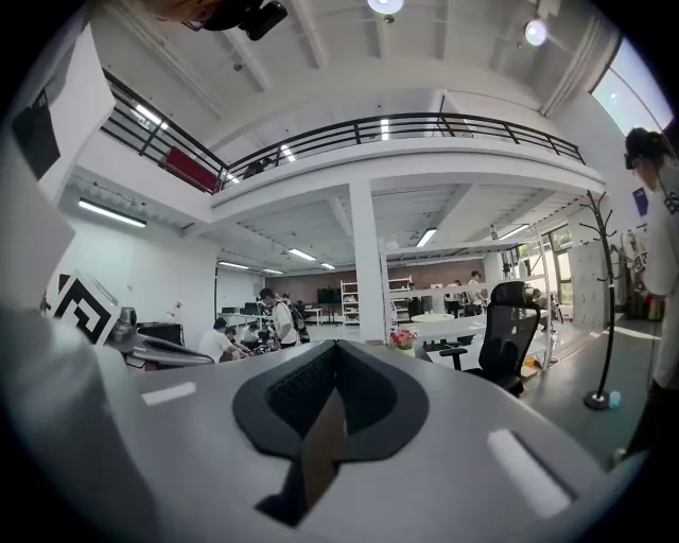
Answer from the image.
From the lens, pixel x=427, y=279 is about 4.52 m away.
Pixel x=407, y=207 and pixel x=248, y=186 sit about 2.43 m from each other.
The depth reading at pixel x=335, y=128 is 1.93 m.
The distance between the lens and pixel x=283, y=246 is 4.05 m.
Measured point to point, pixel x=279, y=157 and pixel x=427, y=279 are 4.81 m apart.
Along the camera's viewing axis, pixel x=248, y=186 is 1.81 m out.
